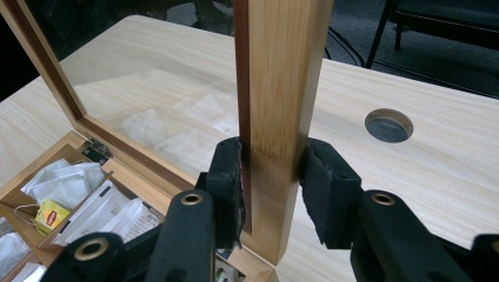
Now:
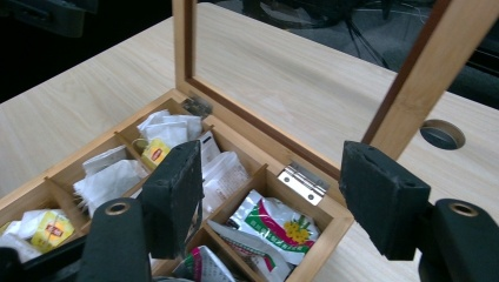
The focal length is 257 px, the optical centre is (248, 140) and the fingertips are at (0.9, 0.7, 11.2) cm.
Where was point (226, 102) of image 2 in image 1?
[120, 144]
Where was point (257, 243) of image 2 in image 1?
out of view
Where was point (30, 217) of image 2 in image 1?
out of view
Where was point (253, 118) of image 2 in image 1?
[147, 159]
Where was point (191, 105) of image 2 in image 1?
[91, 148]
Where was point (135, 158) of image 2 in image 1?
[20, 229]
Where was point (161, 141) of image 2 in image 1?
[54, 201]
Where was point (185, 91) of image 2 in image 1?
[82, 132]
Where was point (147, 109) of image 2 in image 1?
[38, 164]
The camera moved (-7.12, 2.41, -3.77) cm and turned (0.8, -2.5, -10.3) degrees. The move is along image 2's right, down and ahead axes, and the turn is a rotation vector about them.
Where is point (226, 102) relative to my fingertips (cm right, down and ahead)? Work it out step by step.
In image 1: (120, 144)
Lens distortion: small
Without the rotation = (120, 144) rotated by (-0.8, 2.5, 10.3) degrees = (135, 126)
Shift in x = 135 - 226 = -91 px
Pixels from centre = 135 - 248 = -113 px
Depth = (focal length * move right - pixels from centre * move ahead) / shift = (257 * (-7.12) - (-113) * (-3.77)) / (-91) = (-1829.84 - 426.01) / (-91) = -2255.85 / (-91) = 24.8 cm
Right of the camera = (x - centre x) * depth / focal length = (226 - 248) * 24.8 / 257 = -2.1 cm
Down from the camera = (y - centre y) * depth / focal length = (102 - 140) * 24.8 / 257 = -3.7 cm
From the fingertips = (right, down, depth) - fingertips = (-2.1, -3.7, 24.8) - (0.9, 0.7, 11.2) = (-3.0, -4.4, 13.6) cm
If I closed now, would that point be between the fingertips? no
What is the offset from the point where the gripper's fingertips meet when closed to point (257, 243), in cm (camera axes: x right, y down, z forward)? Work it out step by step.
In image 1: out of view, so can't triangulate
Estimated depth ≈ 18.4 cm
Right of the camera = (x - centre x) * depth / focal length = (257 - 248) * 18.4 / 257 = 0.6 cm
Down from the camera = (y - centre y) * depth / focal length = (243 - 140) * 18.4 / 257 = 7.4 cm
From the fingertips = (right, down, depth) - fingertips = (0.6, 7.4, 18.4) - (0.9, 0.7, 11.2) = (-0.3, 6.7, 7.2) cm
If I closed now, would that point be between the fingertips? no
